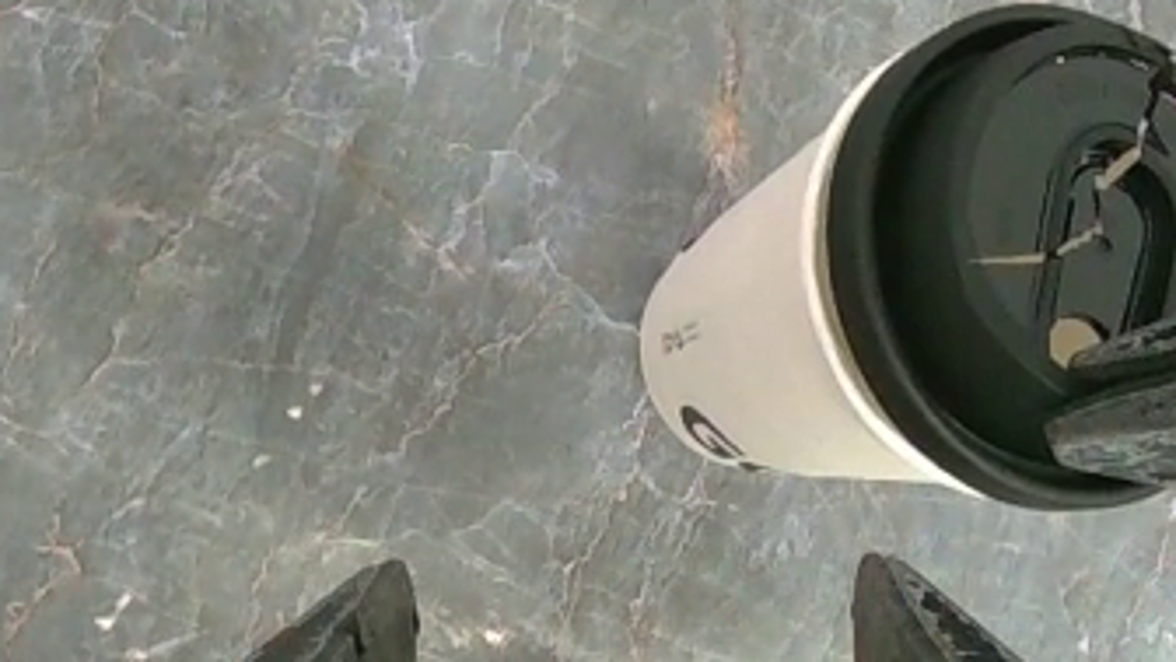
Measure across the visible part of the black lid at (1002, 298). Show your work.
True size ~ 7.9 cm
Opposite edges: (918, 442), (1152, 43)
Apparent size = sqrt((1152 - 918)**2 + (442 - 43)**2) = 463 px
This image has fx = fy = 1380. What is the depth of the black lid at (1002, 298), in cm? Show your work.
Distance from the camera = focal length * true size / apparent size = 1380 * 7.9 / 463 = 23.5 cm
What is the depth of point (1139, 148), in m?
0.232
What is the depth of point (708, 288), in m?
0.298
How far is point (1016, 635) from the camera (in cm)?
38.5
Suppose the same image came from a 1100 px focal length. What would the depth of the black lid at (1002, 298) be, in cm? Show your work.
Distance from the camera = focal length * true size / apparent size = 1100 * 7.9 / 463 = 18.8 cm
